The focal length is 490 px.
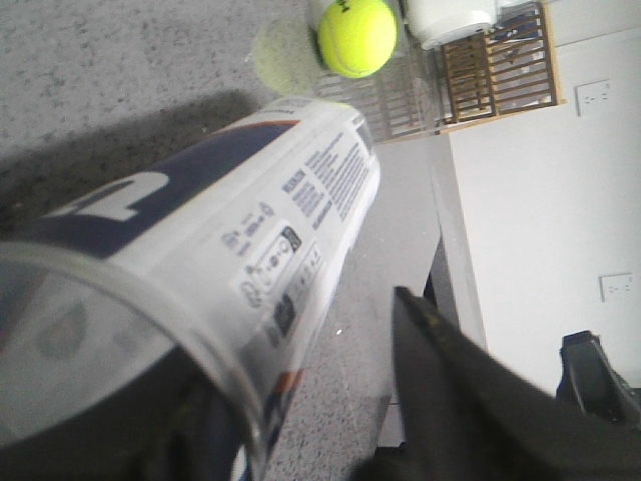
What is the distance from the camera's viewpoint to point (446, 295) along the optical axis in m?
0.968

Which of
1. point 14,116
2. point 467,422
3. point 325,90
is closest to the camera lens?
point 467,422

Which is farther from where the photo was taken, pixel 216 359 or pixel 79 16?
pixel 79 16

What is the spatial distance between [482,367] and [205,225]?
64 mm

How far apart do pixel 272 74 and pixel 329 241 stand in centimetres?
18.6

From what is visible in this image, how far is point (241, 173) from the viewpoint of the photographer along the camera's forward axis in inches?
5.39

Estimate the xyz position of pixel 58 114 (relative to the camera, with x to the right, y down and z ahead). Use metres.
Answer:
(-0.082, -0.032, 0.155)

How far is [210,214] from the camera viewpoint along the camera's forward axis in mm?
114

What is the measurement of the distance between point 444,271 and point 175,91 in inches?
32.12

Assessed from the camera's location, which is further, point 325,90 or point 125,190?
point 325,90

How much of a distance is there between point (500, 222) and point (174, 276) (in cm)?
140.0

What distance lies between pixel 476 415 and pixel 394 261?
0.485 meters

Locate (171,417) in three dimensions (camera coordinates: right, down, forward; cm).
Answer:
(-2.3, 3.0, 7.5)

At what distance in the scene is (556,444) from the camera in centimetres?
6.5

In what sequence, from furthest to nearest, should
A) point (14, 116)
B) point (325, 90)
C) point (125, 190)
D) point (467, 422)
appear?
point (325, 90) > point (14, 116) > point (125, 190) > point (467, 422)

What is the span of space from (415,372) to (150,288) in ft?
0.197

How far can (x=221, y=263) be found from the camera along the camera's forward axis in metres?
0.106

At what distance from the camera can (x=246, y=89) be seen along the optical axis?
276 mm

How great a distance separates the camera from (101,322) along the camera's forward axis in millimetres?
131

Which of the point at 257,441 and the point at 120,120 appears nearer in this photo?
the point at 257,441

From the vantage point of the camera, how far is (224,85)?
0.833 ft

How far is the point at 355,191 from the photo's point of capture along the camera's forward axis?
0.195 meters

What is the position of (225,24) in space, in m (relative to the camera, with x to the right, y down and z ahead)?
(-0.051, -0.103, 0.263)
